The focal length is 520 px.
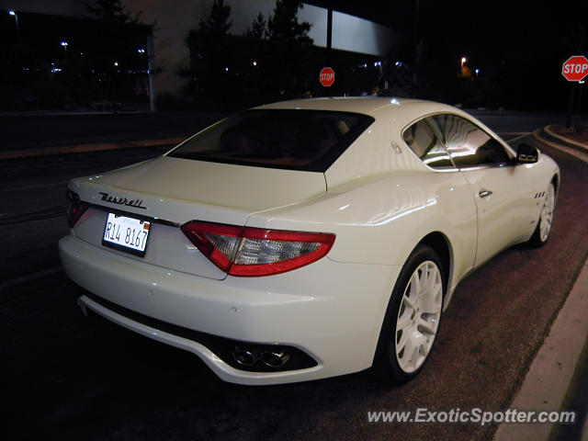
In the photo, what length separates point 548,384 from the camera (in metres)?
2.79

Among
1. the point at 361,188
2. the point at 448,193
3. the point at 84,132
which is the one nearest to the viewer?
the point at 361,188

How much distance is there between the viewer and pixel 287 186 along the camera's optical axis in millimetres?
2494

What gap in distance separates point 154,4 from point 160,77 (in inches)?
129

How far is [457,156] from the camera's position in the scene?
3.44 m

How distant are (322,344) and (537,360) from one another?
1.53m

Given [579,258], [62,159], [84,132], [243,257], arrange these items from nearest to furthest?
[243,257]
[579,258]
[62,159]
[84,132]

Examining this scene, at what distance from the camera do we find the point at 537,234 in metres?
4.98

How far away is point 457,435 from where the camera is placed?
7.89 ft

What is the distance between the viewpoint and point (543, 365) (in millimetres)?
2973

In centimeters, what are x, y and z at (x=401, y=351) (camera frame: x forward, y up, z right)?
(271, -68, 56)

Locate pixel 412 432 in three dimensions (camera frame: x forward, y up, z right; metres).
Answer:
(2.43, -0.99, 0.55)

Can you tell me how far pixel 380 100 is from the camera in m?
3.56

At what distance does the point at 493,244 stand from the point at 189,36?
2463 cm

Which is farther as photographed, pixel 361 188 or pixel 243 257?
pixel 361 188

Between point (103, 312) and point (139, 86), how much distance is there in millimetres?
30262

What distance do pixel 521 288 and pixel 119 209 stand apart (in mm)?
3191

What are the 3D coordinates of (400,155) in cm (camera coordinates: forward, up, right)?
(299, 37, 61)

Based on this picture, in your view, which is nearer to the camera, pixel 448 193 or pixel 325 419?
pixel 325 419

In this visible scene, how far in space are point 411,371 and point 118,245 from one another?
5.40 feet

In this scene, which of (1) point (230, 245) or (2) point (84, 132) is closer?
(1) point (230, 245)

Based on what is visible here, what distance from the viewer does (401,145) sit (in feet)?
10.00

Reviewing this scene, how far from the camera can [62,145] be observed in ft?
42.7
